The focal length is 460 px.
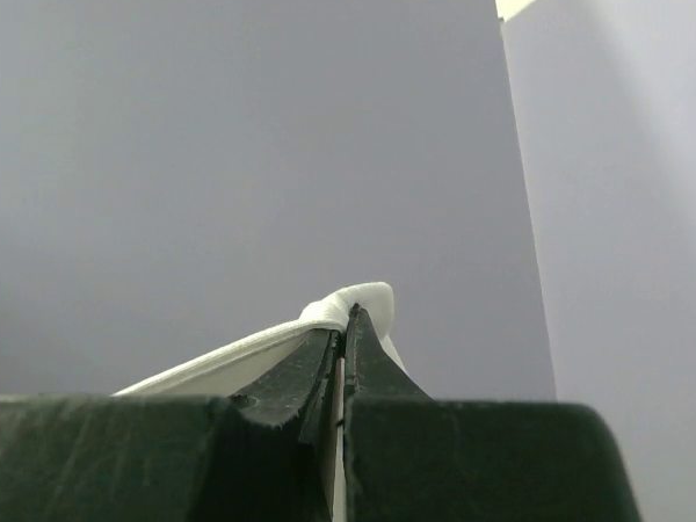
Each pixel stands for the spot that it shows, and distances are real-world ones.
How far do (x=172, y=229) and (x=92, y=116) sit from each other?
23.8 centimetres

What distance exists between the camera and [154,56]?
78.7cm

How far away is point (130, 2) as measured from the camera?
0.764 metres

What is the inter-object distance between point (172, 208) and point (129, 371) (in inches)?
13.80

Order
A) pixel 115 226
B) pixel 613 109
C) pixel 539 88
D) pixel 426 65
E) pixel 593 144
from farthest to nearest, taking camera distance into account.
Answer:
pixel 115 226
pixel 426 65
pixel 539 88
pixel 593 144
pixel 613 109

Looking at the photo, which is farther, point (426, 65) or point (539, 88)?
point (426, 65)

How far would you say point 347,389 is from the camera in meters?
0.084

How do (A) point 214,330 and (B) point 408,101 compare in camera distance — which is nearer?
(B) point 408,101

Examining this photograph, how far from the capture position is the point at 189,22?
77.3cm

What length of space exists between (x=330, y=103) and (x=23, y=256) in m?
0.659

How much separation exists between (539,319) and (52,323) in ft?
3.163

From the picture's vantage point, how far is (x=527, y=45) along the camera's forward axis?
2.375ft

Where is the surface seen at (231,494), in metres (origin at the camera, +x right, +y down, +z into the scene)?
(-0.010, 0.019, 0.038)

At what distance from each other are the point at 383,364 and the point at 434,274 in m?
0.805

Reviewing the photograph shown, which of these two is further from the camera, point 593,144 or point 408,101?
point 408,101

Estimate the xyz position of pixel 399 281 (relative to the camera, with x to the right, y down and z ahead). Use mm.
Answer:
(101, 40, 890)

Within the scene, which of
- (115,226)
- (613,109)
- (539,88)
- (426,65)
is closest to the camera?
(613,109)

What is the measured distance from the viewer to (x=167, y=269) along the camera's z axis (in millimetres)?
880

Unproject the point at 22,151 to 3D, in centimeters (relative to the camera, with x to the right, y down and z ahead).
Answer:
(-59.0, -19.9, 83.7)

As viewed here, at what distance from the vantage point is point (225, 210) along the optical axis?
0.857 meters

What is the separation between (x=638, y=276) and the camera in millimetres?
525

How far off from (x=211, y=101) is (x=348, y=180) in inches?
10.94

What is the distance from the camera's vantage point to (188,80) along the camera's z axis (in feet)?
2.615
